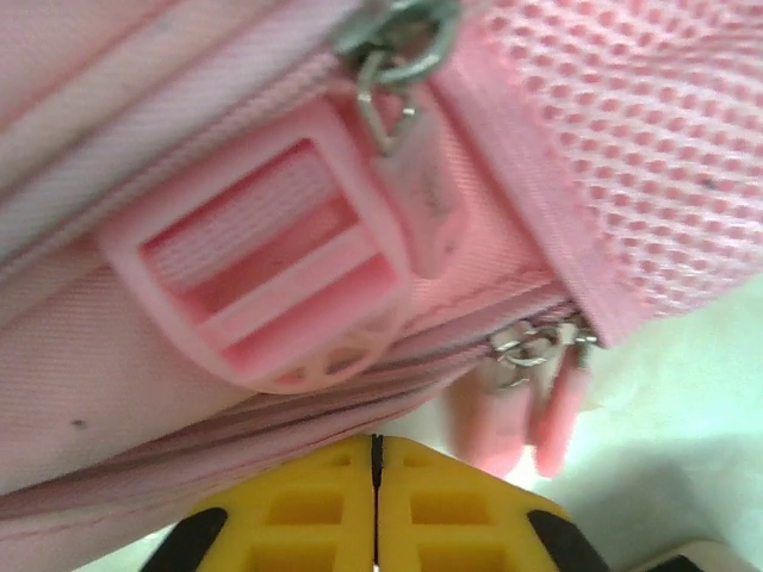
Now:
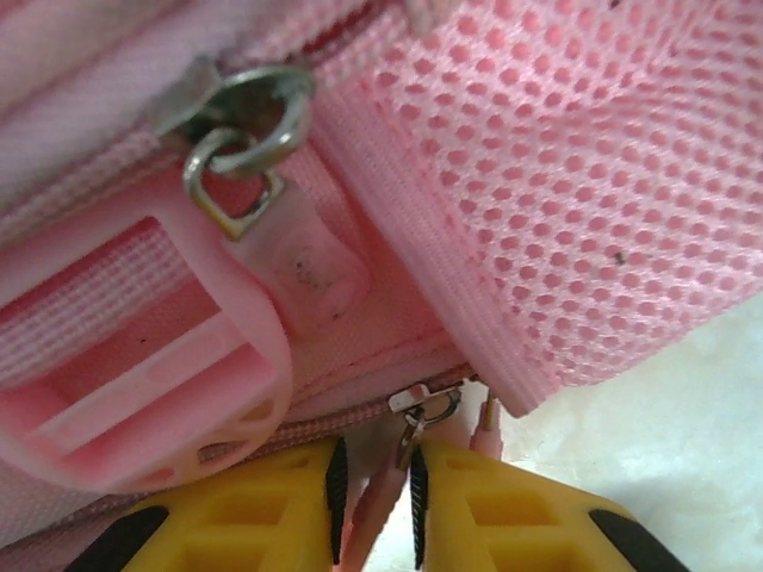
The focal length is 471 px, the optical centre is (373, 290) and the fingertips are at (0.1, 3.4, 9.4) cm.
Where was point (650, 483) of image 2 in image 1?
[723, 439]
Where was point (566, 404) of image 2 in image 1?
[642, 352]
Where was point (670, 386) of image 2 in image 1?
[744, 341]
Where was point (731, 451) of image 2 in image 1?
out of view
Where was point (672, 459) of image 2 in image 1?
[747, 415]
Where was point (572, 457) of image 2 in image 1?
[646, 408]
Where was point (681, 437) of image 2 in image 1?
[755, 394]
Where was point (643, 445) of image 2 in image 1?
[717, 399]
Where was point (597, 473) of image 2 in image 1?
[670, 426]
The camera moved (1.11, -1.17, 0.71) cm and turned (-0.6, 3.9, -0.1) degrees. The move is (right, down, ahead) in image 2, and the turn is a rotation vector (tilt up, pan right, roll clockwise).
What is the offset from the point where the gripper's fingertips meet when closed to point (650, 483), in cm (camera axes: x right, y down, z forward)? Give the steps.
Same point in image 1: (723, 439)
Lens distortion: small
Corrected for the turn = (723, 439) rotated by (0.6, -3.9, 0.1) degrees = (674, 427)
Shift in y = 427 − 483 = -56 px
Pixels from centre = 427 − 290 = 137 px
Depth = (focal length × move down − pixels from centre × move ahead) / shift = (471 × (-1.17) − 137 × 0.71) / (-56) = (-551.07 − 97.27) / (-56) = -648.34 / (-56) = 11.6 cm
Right of the camera = (x − centre x) × depth / focal length = (650 − 373) × 11.6 / 471 = 6.8 cm
Down from the camera = (y − centre y) × depth / focal length = (483 − 290) × 11.6 / 471 = 4.8 cm
Offset = (right, down, depth) − fingertips = (6.8, 4.8, 11.6) − (0.1, 3.4, 9.4) = (6.7, 1.4, 2.2) cm
Would the fingertips close on that exact spot? no
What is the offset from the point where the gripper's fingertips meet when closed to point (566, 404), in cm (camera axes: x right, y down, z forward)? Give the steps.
Same point in image 1: (642, 352)
Lens distortion: small
Corrected for the turn = (642, 352) rotated by (0.6, -3.9, 0.1) degrees = (601, 345)
Shift in y = 345 − 404 = -59 px
Pixels from centre = 345 − 290 = 55 px
Depth = (focal length × move down − pixels from centre × move ahead) / shift = (471 × (-1.17) − 55 × 0.71) / (-59) = (-551.07 − 39.05) / (-59) = -590.12 / (-59) = 10.0 cm
Right of the camera = (x − centre x) × depth / focal length = (566 − 373) × 10.0 / 471 = 4.1 cm
Down from the camera = (y − centre y) × depth / focal length = (404 − 290) × 10.0 / 471 = 2.4 cm
Offset = (right, down, depth) − fingertips = (4.1, 2.4, 10.0) − (0.1, 3.4, 9.4) = (4.0, -1.0, 0.6) cm
Would the fingertips close on that exact spot? maybe
